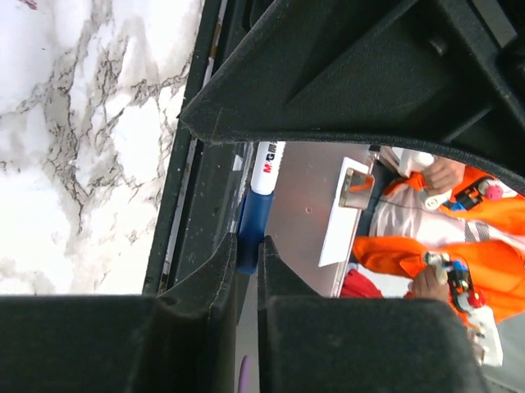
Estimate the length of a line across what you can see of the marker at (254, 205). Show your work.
Real size ~ 1.2 cm
Opposite edges: (243, 202), (270, 209)
Apparent size = sqrt((270 - 243)**2 + (209 - 202)**2) = 28 px
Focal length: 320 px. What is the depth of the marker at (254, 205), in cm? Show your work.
Depth = focal length * real size / apparent size = 320 * 1.2 / 28 = 13.7 cm
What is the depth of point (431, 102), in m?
0.094
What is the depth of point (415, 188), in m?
1.121
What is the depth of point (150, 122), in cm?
22.7
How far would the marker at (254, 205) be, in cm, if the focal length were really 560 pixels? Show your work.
Depth = focal length * real size / apparent size = 560 * 1.2 / 28 = 24.0 cm
